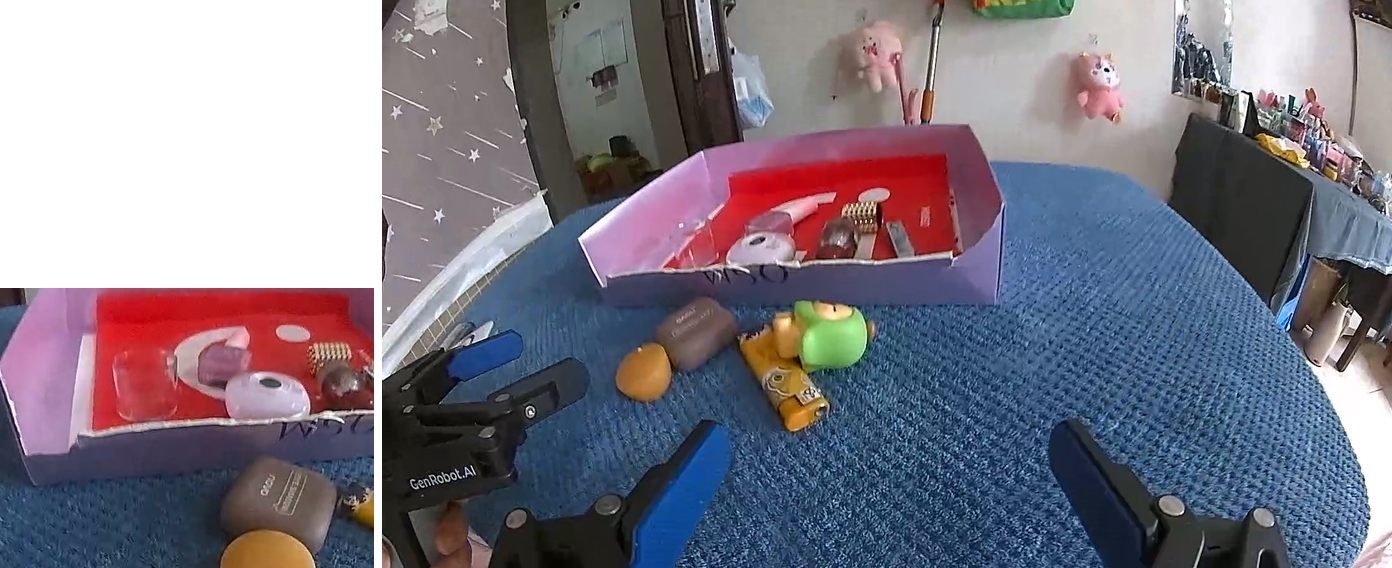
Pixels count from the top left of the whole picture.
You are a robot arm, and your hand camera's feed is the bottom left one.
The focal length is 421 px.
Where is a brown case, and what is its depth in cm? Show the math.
Location: (279, 501)
Opposite edges: (229, 489), (330, 522)
Size in the image = sqrt((330 - 229)^2 + (522 - 489)^2) = 106 px
True size ≈ 4.7 cm
Depth = focal length * true size / size in the image = 421 * 4.7 / 106 = 18.7 cm
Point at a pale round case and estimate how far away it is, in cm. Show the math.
Location: (267, 396)
Opposite edges: (222, 395), (309, 395)
Size in the image = 309 - 222 = 87 px
True size ≈ 5.1 cm
Depth = focal length * true size / size in the image = 421 * 5.1 / 87 = 24.7 cm
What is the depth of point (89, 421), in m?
0.247
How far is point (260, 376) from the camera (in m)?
0.246
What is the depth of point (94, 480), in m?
0.208
